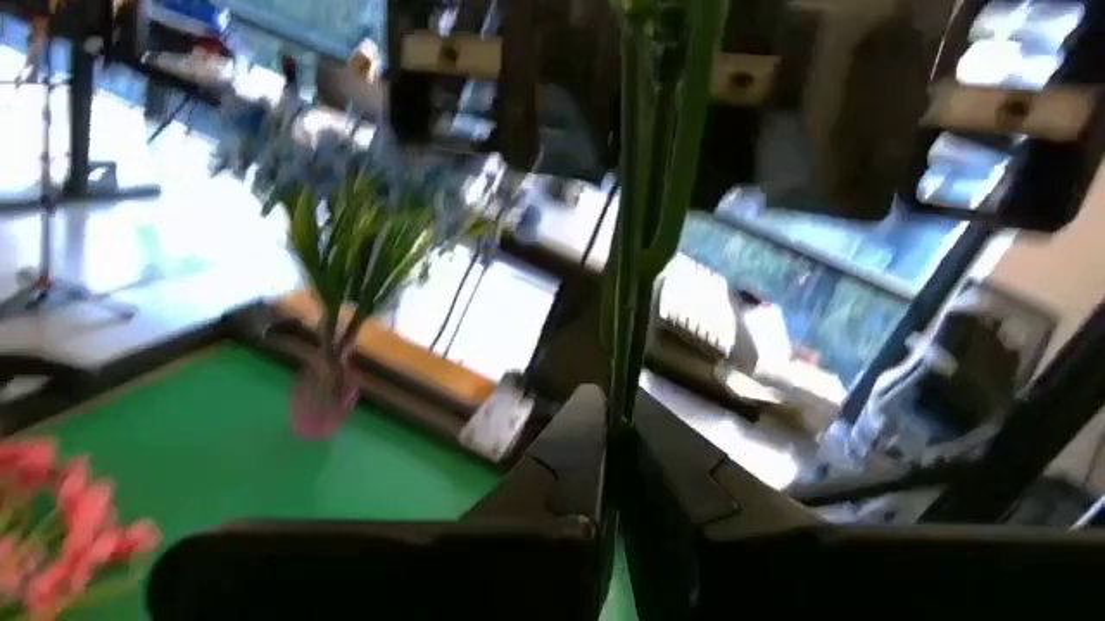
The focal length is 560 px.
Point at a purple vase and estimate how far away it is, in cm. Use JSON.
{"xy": [328, 390], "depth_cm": 50.9}
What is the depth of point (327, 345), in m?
0.497
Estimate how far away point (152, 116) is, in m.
3.337
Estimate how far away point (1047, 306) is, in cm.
258.9
